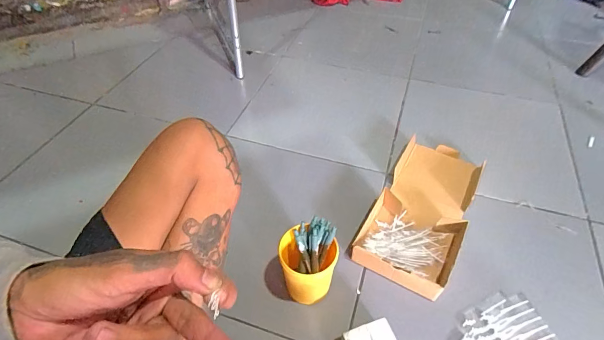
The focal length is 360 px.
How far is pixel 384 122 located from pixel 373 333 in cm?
56.1

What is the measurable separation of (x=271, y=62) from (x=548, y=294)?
35.85 inches

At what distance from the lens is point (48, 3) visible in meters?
1.13

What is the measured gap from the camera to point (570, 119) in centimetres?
88.7

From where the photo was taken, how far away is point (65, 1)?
114.0 cm

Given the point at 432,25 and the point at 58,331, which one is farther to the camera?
the point at 432,25

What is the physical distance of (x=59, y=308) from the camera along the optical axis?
211 mm

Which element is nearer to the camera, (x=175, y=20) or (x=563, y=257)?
(x=563, y=257)

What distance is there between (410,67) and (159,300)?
100.5cm

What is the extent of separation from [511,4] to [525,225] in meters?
1.00

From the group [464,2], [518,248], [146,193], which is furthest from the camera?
[464,2]

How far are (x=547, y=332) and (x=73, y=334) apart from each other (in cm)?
64.6

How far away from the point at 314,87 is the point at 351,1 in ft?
1.74

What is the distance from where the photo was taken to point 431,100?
96.6 cm

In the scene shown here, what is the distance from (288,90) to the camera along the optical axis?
1.04 meters

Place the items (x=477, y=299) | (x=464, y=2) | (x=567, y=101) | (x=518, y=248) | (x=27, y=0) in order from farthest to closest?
1. (x=464, y=2)
2. (x=27, y=0)
3. (x=567, y=101)
4. (x=518, y=248)
5. (x=477, y=299)

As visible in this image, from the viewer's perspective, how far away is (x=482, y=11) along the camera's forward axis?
1.32 meters

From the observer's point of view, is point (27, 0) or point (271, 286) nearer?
point (271, 286)

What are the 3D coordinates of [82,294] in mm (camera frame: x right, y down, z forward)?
(-131, 75, 213)

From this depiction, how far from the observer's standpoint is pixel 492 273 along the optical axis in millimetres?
629

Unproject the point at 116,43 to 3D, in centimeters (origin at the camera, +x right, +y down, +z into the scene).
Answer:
(-61.4, -41.7, 117.3)

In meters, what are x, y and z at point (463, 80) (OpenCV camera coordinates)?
(0.458, -0.254, 1.006)

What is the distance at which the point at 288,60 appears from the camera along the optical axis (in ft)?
3.67
